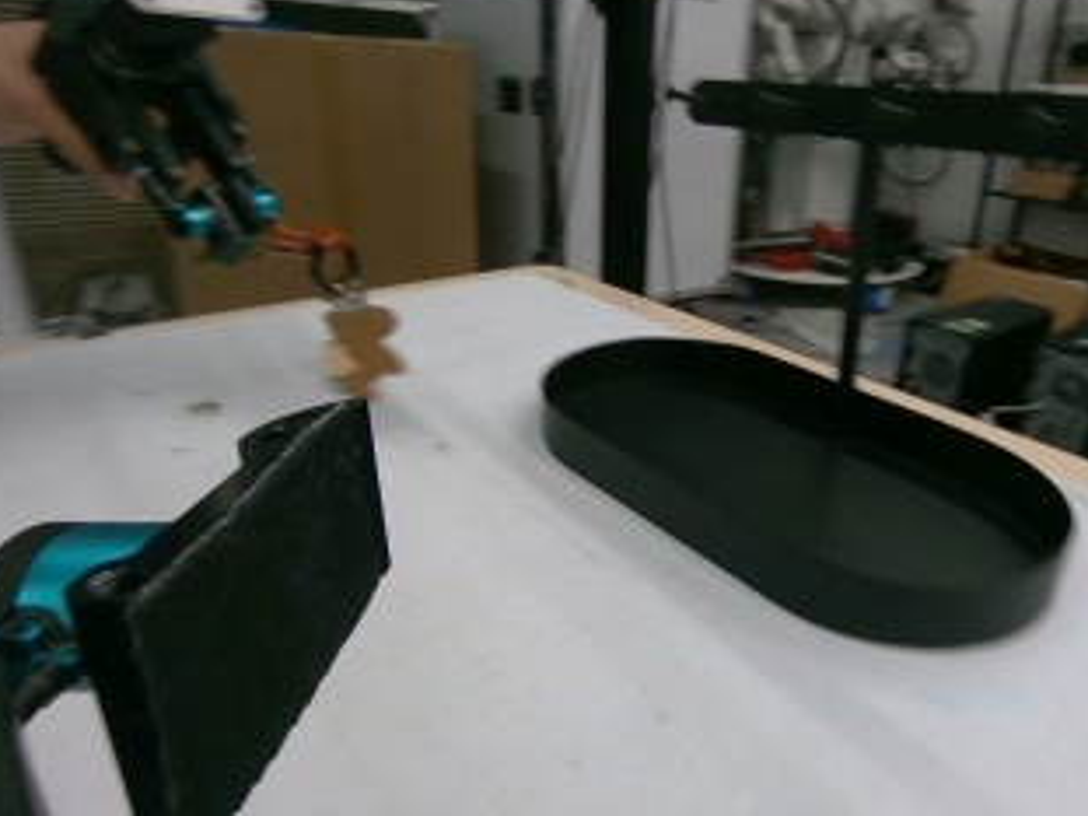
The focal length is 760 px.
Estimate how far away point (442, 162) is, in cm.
218.6
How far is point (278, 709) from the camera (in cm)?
7.1
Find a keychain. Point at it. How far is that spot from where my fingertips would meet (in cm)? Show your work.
Where the fingertips would meet: at (720, 453), depth ≈ 11.2 cm
Keychain: at (358, 355), depth ≈ 40.1 cm
Ahead = object depth - fingertip depth = 40.1 - 11.2 = 28.9 cm
Right of the fingertips ≈ -16.8 cm
Down from the fingertips ≈ -3.1 cm
Total distance = sqrt(ahead^2 + right^2 + down^2) = sqrt(28.9^2 + (-16.8)^2 + (-3.1)^2) = 33.6 cm
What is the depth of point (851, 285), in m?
0.399
